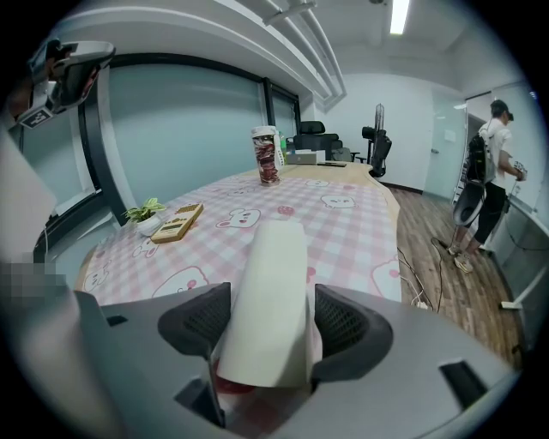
The depth of pixel (256, 305) is 8cm.
Of the two, pixel (263, 328) and pixel (221, 166), the one nearest the camera is pixel (263, 328).
The depth of pixel (232, 337) is 7cm.
Looking through the camera, pixel (310, 110) is about 165cm away.
For pixel (226, 117) versus pixel (328, 124), closer to the camera is pixel (226, 117).
The distance separating pixel (256, 305) and pixel (310, 110) is roughly 248cm.
The segment joining pixel (328, 124) and pixel (221, 166) has a length of 259cm.
